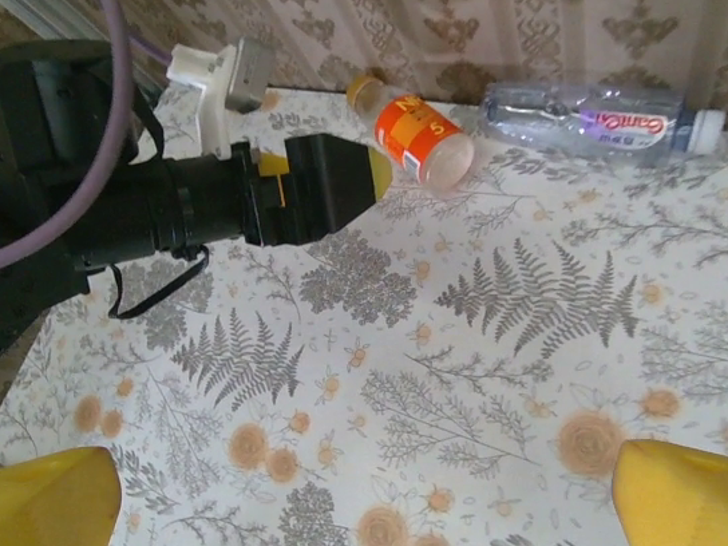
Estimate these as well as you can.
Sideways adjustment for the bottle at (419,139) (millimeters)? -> 53 millimeters right, approximately.
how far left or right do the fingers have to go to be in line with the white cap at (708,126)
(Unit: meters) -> About 0.256 meters right.
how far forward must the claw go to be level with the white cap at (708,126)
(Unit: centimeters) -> 31.5 centimeters forward.
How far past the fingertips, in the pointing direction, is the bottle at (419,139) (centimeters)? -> 38.3 centimeters along the approach axis.
